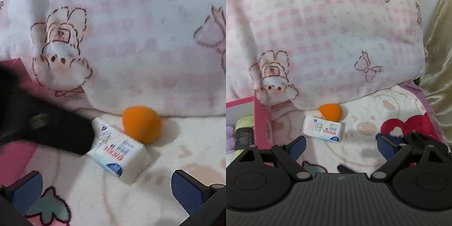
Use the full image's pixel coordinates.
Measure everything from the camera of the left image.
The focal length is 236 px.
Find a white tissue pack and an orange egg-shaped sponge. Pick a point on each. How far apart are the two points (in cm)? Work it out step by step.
White tissue pack: at (119, 155), depth ≈ 23.6 cm
Orange egg-shaped sponge: at (141, 126), depth ≈ 24.5 cm
Difference in the image plane ≈ 3.7 cm
Depth difference = 24.5 − 23.6 = 0.9 cm
Total distance = √(difference in the image plane² + depth difference²) = √(3.7² + 0.9²) = 3.8 cm
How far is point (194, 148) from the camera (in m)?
0.235
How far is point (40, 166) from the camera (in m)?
0.281
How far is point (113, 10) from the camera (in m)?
0.259
